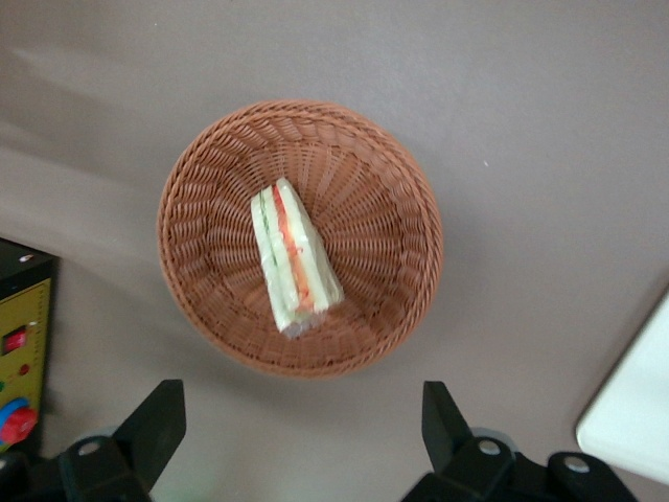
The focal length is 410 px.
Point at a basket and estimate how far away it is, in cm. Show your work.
Location: (204, 200)
Edge pixels: (198, 135), (403, 340)
Size in the image = √((403 - 198)² + (340 - 135)²) = 290 px
True size ≈ 29.0 cm
Distance from the camera = focal length · true size / size in the image = 410 · 29.0 / 290 = 41.0 cm
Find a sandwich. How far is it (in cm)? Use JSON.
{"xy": [295, 261], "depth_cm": 37.0}
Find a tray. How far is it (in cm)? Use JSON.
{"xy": [638, 417], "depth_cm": 49.1}
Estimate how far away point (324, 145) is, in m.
0.419
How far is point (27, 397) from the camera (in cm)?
52.3
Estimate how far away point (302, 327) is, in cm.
36.3
